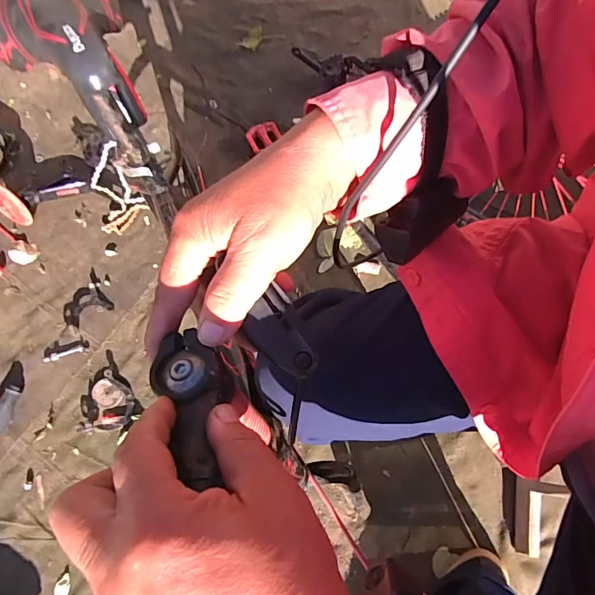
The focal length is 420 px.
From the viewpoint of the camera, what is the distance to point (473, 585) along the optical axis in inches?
20.32

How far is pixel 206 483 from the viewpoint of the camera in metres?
0.180

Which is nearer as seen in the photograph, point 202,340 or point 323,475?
point 202,340

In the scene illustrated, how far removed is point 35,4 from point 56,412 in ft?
2.222

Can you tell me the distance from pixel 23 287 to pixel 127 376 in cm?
31.5

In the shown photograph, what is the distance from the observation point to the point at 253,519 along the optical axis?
0.156 metres

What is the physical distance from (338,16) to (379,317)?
3.501 feet

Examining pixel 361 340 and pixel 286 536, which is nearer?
pixel 286 536

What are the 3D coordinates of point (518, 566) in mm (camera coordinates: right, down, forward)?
(352, 429, 618)

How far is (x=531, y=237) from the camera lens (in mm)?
346

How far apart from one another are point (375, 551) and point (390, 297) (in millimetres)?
527

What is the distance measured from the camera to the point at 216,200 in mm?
235

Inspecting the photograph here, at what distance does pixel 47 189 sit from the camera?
978 mm

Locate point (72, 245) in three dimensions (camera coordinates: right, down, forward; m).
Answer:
(-0.490, -0.108, 0.975)

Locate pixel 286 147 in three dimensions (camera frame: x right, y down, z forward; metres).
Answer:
(-0.005, -0.081, 0.243)

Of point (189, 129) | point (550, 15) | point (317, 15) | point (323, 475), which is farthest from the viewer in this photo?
point (317, 15)

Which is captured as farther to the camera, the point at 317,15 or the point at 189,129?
the point at 317,15

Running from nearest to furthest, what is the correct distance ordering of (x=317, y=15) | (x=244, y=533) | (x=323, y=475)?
(x=244, y=533) < (x=323, y=475) < (x=317, y=15)

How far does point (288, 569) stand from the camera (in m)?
0.143

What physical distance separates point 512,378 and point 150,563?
0.900 feet

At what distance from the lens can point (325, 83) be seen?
1038 mm

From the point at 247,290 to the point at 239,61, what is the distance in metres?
1.068

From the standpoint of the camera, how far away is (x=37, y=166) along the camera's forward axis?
1.063m
